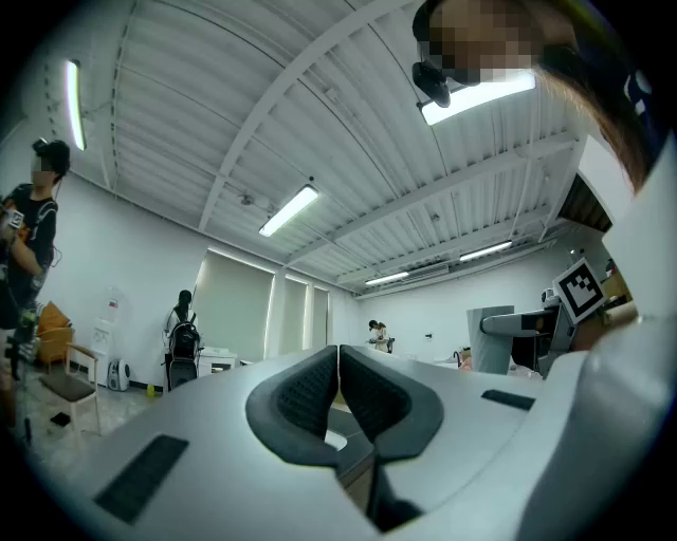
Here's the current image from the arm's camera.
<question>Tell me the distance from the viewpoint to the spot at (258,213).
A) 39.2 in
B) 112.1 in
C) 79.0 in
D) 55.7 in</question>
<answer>B</answer>
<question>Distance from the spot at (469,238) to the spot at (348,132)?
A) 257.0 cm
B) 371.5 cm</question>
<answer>B</answer>
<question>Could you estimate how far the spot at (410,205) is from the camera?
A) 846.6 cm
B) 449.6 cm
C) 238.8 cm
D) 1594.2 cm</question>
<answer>C</answer>
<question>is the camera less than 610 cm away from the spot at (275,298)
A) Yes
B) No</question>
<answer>A</answer>
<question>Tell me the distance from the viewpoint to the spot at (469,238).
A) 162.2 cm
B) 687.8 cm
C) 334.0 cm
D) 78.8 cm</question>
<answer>C</answer>
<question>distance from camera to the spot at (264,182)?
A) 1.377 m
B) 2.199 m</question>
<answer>B</answer>
